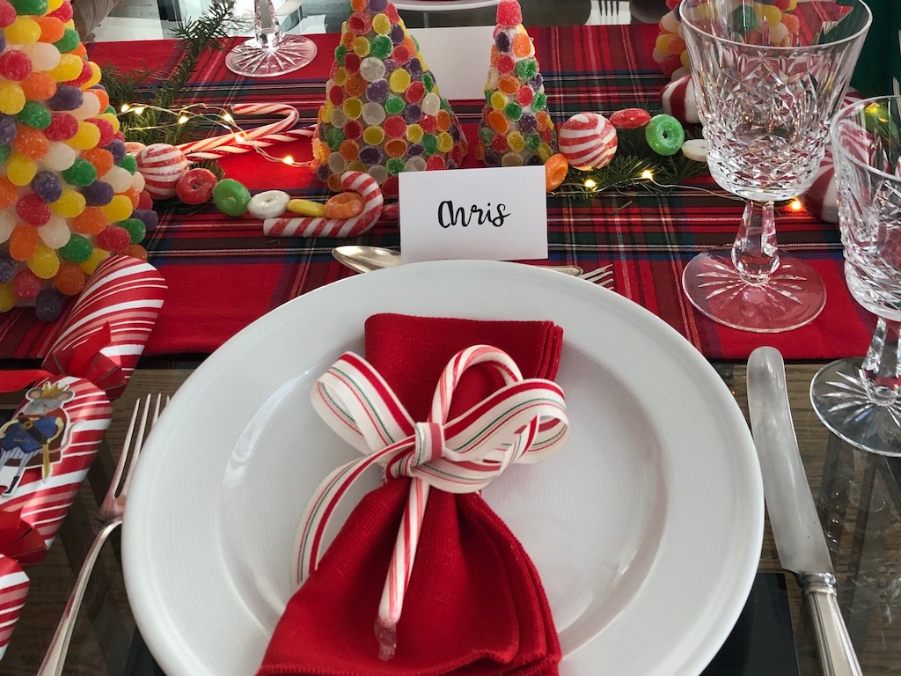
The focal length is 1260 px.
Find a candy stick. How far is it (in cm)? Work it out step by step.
Location: (334, 224)
Endpoints: (267, 235), (381, 195)
Apparent span = sqrt((381 - 267)^2 + (235 - 195)^2) = 121 px
Real span: about 7.1 cm
Distance from the camera = focal length * real span / apparent span = 1260 * 7.1 / 121 = 73.9 cm
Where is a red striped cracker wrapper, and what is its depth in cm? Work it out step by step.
Location: (110, 325)
Endpoints: (81, 377), (144, 261)
Apparent span = sqrt((144 - 81)^2 + (377 - 261)^2) = 132 px
Real span: about 6.8 cm
Distance from the camera = focal length * real span / apparent span = 1260 * 6.8 / 132 = 64.9 cm
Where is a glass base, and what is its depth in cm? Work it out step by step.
Location: (754, 300)
Endpoints: (682, 284), (824, 304)
Apparent span = sqrt((824 - 682)^2 + (304 - 284)^2) = 143 px
Real span: about 7.8 cm
Distance from the camera = focal length * real span / apparent span = 1260 * 7.8 / 143 = 68.7 cm
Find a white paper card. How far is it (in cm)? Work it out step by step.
Location: (474, 215)
Endpoints: (400, 216), (546, 213)
Apparent span = sqrt((546 - 400)^2 + (216 - 213)^2) = 146 px
Real span: about 8.0 cm
Distance from the camera = focal length * real span / apparent span = 1260 * 8.0 / 146 = 69.0 cm
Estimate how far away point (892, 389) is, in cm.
61.4
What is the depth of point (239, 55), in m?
0.96
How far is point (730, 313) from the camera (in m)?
0.67
